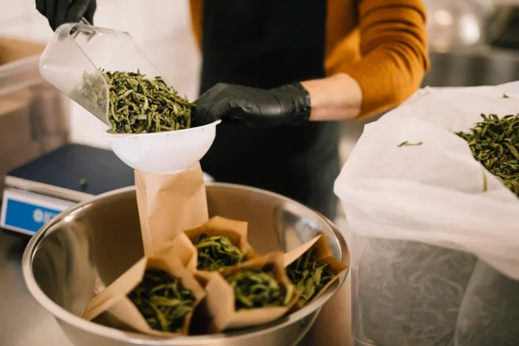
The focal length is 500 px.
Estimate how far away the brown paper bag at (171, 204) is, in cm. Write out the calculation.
Endpoints: (139, 170), (149, 256)
Real size ≈ 11.6 cm
Size in the image = √((149 - 139)² + (256 - 170)²) = 87 px
Distance from the camera = focal length × real size / size in the image = 500 × 11.6 / 87 = 66.7 cm
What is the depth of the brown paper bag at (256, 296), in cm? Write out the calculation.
Endpoints: (208, 315), (293, 285)
Real size ≈ 8.8 cm
Size in the image = √((293 - 208)² + (315 - 285)²) = 90 px
Distance from the camera = focal length × real size / size in the image = 500 × 8.8 / 90 = 48.9 cm
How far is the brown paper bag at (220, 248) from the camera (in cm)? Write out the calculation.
Endpoints: (189, 241), (247, 222)
Real size ≈ 7.5 cm
Size in the image = √((247 - 189)² + (241 - 222)²) = 61 px
Distance from the camera = focal length × real size / size in the image = 500 × 7.5 / 61 = 61.5 cm
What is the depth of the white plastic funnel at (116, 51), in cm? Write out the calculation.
Endpoints: (55, 31), (196, 164)
Real size ≈ 25.1 cm
Size in the image = √((196 - 55)² + (164 - 31)²) = 194 px
Distance from the camera = focal length × real size / size in the image = 500 × 25.1 / 194 = 64.7 cm
